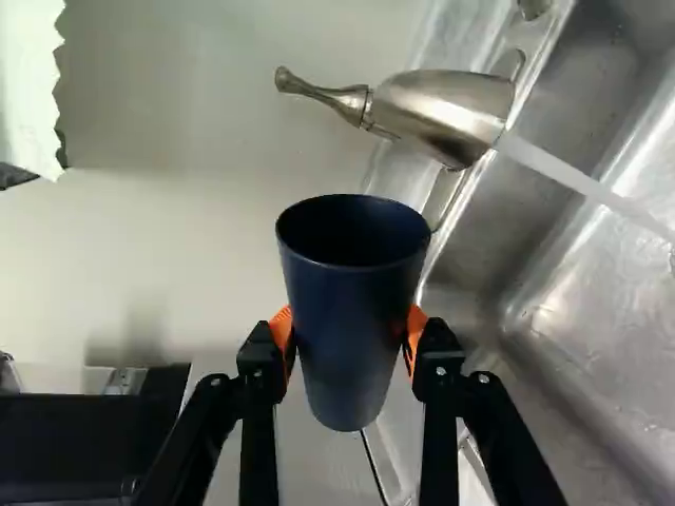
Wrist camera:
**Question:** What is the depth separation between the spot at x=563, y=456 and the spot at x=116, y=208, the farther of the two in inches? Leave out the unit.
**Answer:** 4.2

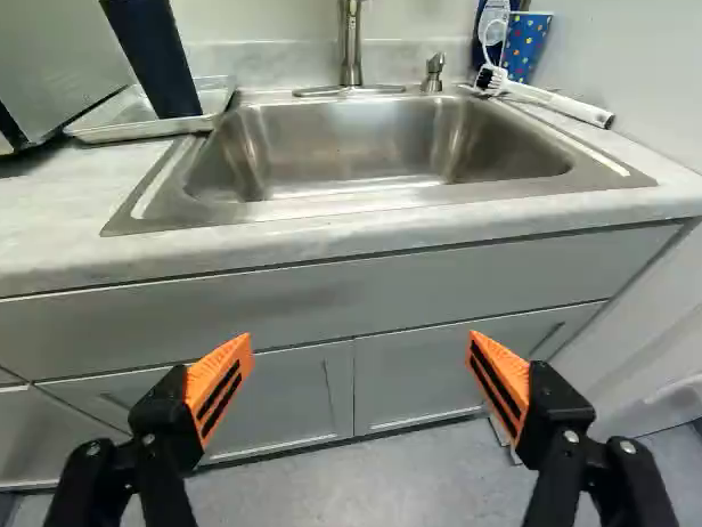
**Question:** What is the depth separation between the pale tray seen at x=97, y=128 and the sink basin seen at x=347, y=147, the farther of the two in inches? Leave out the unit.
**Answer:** 10.1

